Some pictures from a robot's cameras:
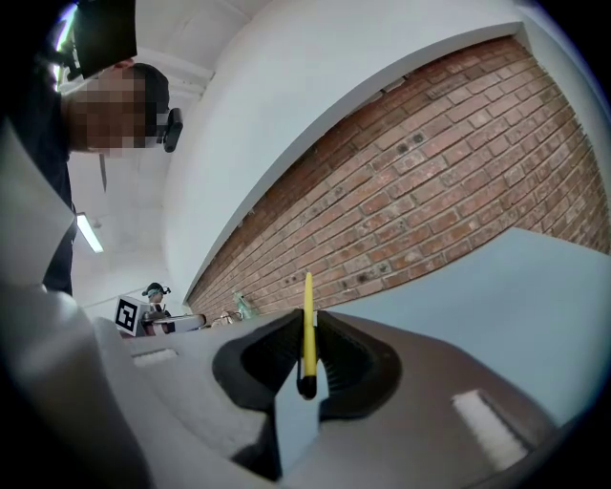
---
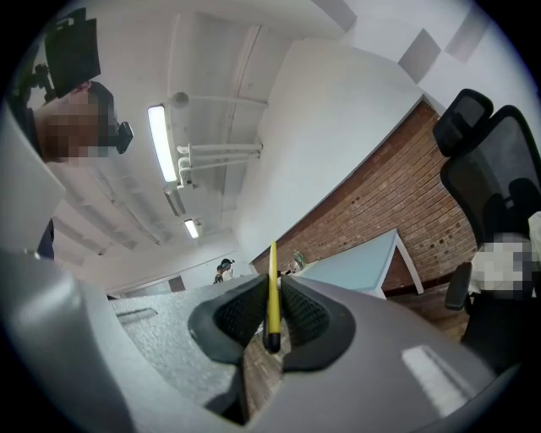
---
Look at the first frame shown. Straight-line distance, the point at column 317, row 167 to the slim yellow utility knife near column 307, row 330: 61 cm.
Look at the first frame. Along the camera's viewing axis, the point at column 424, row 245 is 43 cm out.
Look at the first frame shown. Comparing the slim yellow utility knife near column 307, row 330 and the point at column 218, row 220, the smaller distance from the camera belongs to the slim yellow utility knife near column 307, row 330.
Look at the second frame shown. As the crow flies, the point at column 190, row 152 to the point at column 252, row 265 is 430 cm.
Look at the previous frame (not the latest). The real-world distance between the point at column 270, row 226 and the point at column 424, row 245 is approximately 71 cm.
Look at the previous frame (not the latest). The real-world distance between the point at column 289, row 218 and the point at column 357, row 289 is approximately 45 cm.
